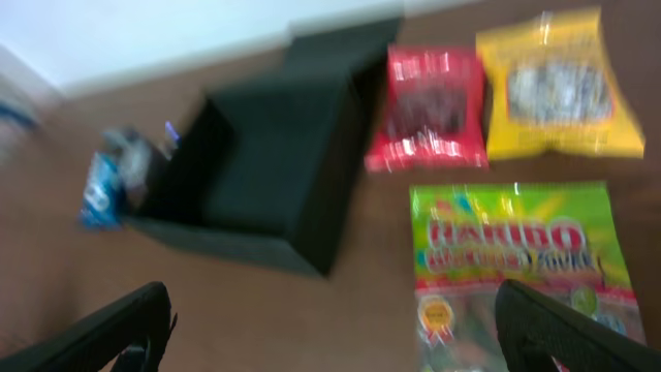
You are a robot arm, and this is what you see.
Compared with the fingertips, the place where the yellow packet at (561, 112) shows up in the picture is higher.
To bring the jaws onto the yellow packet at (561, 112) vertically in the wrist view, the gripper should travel 1.1 centimeters up.
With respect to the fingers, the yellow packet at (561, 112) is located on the right.
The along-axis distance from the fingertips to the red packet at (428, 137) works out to 22.9 centimeters.
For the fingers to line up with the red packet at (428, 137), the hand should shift 9.2 centimeters right.
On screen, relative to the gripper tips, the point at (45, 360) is lower.
